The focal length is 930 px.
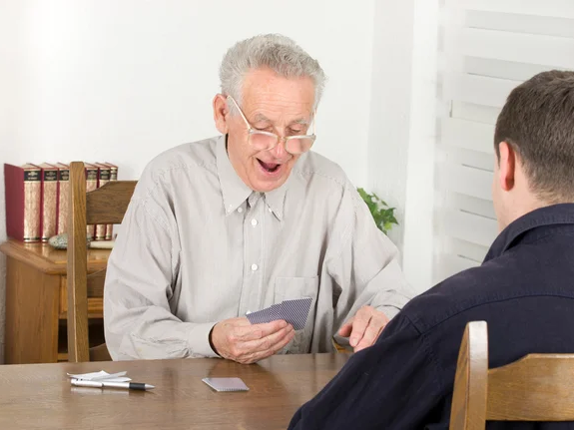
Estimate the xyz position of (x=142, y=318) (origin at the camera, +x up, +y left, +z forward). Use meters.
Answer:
(-0.26, 0.36, 2.31)

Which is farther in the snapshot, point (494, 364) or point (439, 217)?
point (439, 217)

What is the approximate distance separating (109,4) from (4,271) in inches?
49.4

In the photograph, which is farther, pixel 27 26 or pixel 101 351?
pixel 27 26

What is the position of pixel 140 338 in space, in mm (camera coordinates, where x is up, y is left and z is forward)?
(-303, 359, 2290)

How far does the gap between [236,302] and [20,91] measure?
2004 mm

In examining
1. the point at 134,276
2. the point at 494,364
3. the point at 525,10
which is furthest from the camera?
the point at 525,10

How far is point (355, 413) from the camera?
4.58 feet

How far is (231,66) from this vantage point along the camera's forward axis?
8.09 feet

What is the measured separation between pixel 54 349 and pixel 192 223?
145 centimetres

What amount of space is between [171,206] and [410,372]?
1.31 meters

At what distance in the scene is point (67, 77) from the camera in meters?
4.10

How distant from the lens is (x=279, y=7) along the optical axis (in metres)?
4.42

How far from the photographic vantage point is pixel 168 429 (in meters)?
1.70

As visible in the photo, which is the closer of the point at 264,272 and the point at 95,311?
the point at 264,272

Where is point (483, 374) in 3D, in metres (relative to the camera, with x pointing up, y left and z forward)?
(-0.19, -0.24, 1.14)

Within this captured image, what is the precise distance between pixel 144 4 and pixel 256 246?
2040 millimetres

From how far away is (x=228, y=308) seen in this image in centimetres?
248

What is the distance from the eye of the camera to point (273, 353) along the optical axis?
214 centimetres

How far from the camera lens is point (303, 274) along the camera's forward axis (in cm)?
257

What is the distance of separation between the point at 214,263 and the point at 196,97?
1.97 metres

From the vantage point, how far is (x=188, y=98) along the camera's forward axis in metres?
4.30

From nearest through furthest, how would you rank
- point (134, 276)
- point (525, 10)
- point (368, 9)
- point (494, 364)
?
point (494, 364), point (134, 276), point (525, 10), point (368, 9)
